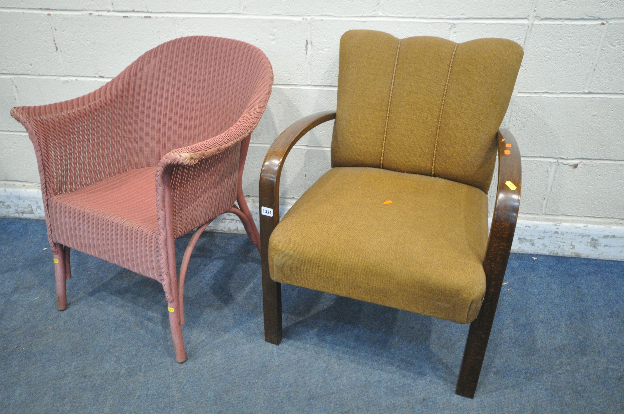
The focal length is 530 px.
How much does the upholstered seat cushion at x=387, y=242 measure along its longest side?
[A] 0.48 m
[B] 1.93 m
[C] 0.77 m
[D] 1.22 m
[A]
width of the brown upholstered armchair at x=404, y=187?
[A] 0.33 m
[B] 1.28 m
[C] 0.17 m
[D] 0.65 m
[D]
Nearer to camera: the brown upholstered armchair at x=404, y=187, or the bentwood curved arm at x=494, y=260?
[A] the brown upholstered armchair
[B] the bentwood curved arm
[B]
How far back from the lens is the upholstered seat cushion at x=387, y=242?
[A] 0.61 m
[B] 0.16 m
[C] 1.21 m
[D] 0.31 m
[C]
